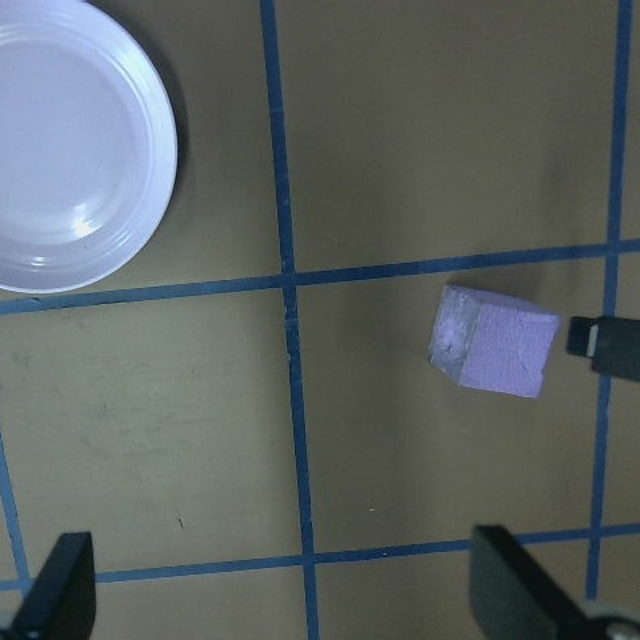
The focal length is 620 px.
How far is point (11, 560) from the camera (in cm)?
52.1
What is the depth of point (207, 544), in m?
0.518
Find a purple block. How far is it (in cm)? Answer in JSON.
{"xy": [490, 343], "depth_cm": 40.9}
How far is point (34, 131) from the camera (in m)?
0.433
